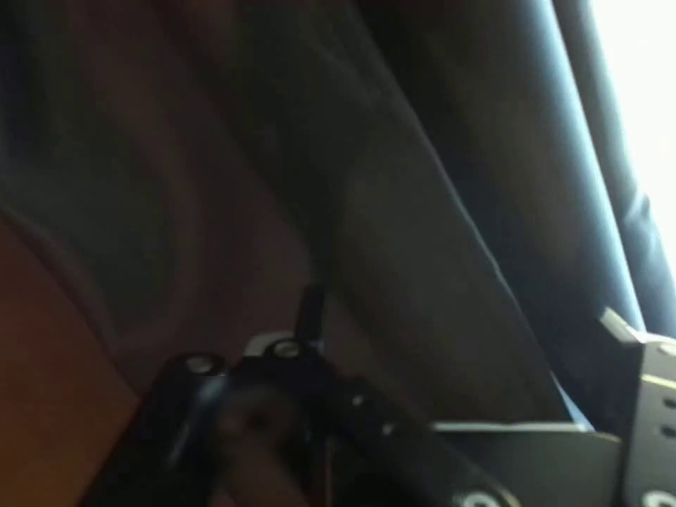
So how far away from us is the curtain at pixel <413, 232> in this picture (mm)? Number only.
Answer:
152
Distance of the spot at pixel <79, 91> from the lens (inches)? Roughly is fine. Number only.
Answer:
7
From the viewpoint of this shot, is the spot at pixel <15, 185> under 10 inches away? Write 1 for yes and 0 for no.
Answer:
1
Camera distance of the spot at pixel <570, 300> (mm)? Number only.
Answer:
154
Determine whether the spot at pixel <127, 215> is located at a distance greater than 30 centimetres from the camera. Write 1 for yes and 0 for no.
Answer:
0
